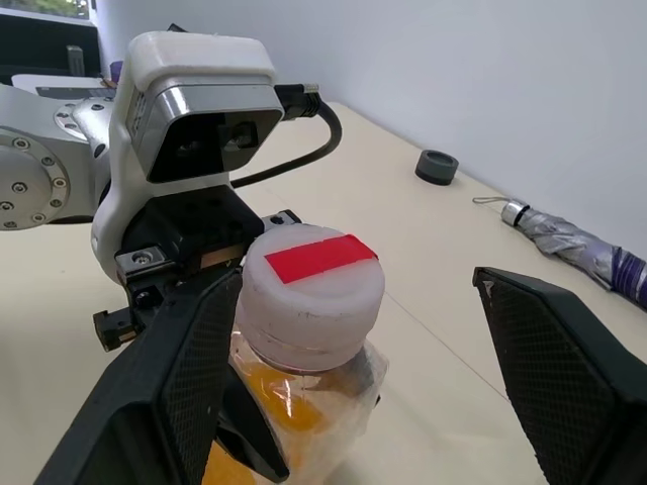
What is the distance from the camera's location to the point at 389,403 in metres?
0.302

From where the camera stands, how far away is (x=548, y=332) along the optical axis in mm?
72

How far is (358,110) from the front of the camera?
89.8cm

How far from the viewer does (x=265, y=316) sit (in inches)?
4.49

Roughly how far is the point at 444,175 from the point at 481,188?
8.3cm

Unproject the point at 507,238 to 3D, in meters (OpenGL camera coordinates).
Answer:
(0.272, 0.004, -0.564)

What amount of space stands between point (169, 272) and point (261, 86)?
74mm

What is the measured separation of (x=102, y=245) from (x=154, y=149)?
0.065 meters

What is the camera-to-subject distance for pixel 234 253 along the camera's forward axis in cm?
16.0

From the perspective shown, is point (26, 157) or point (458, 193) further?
point (458, 193)

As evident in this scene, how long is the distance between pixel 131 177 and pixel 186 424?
0.362 feet

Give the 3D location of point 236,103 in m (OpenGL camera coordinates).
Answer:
(-0.025, 0.042, -0.122)

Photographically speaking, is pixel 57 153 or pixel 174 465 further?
pixel 57 153

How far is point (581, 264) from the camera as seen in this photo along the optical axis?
1.697 ft

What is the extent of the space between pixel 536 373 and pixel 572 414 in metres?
0.010

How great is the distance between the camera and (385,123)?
852 mm

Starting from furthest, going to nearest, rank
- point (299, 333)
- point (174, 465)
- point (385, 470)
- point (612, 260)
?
point (612, 260)
point (385, 470)
point (299, 333)
point (174, 465)

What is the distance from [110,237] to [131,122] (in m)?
0.058

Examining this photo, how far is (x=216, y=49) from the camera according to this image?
0.404ft

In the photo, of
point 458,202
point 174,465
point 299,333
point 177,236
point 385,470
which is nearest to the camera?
point 174,465

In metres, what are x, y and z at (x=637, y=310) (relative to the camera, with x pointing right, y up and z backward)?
(0.388, -0.084, -0.476)

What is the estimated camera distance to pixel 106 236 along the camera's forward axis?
0.538ft

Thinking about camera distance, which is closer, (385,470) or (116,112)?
(116,112)
